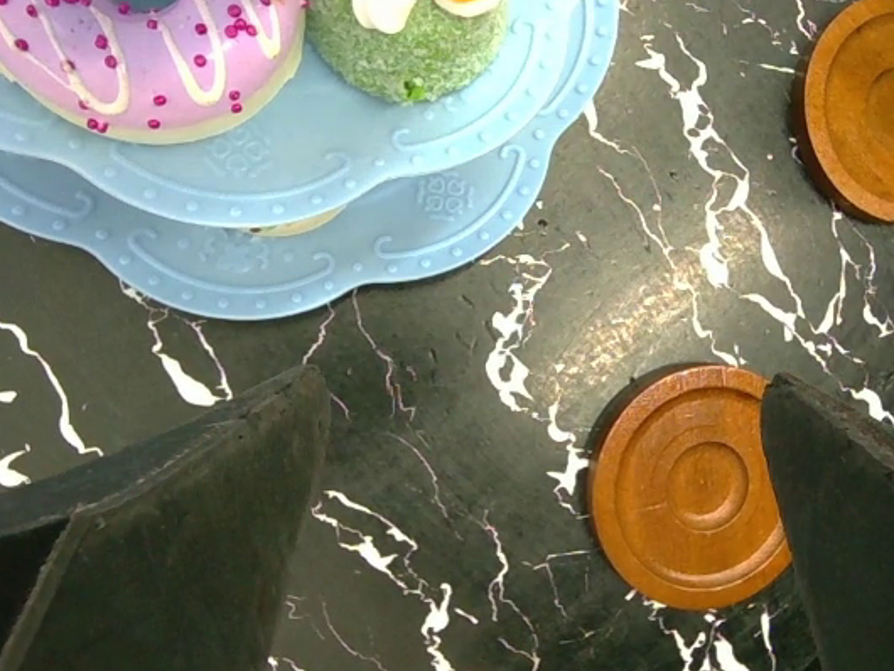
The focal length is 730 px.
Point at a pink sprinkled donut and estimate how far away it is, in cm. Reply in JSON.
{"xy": [157, 76], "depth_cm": 15.3}
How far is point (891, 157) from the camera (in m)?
0.347
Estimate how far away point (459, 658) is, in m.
0.310
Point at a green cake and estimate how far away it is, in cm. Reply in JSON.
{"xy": [415, 64], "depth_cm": 18.3}
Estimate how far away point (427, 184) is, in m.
0.294
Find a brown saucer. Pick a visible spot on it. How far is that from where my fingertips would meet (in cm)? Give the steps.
Where the fingertips would meet: at (541, 382), depth ~ 14.9 cm
Brown saucer: at (683, 498), depth ~ 32.7 cm
Ahead = object depth - fingertip depth = 32.7 - 14.9 = 17.8 cm
Right of the fingertips ~ 6.1 cm
Down from the fingertips ~ 7.3 cm
Distance = sqrt(ahead**2 + right**2 + down**2) = sqrt(17.8**2 + 6.1**2 + 7.3**2) = 20.2 cm
